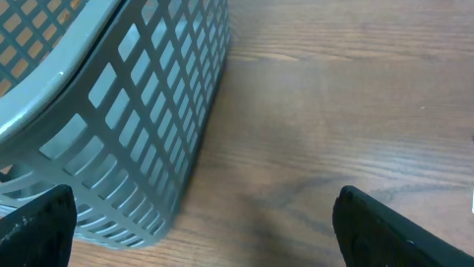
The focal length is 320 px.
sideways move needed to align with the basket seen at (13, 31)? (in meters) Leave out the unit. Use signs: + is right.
-0.246
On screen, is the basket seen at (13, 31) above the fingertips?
yes
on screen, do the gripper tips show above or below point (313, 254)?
above
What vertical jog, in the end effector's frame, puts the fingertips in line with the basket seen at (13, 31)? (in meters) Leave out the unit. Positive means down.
0.041
